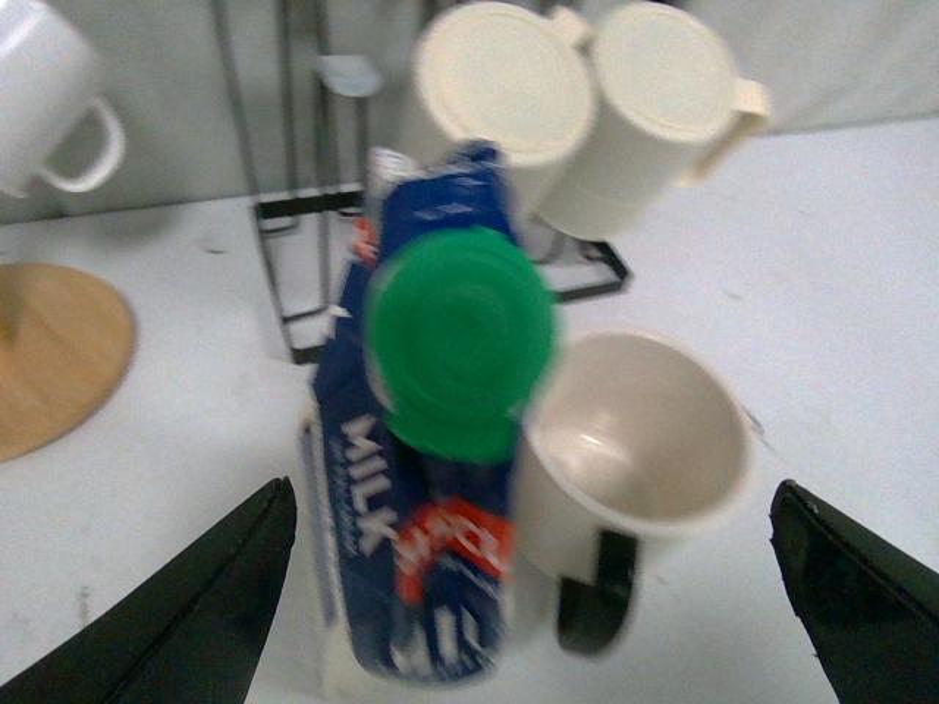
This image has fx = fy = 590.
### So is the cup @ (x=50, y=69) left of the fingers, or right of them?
left

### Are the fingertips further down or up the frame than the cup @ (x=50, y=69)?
down

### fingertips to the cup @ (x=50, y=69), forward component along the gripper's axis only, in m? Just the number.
0.162

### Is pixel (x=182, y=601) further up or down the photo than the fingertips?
down

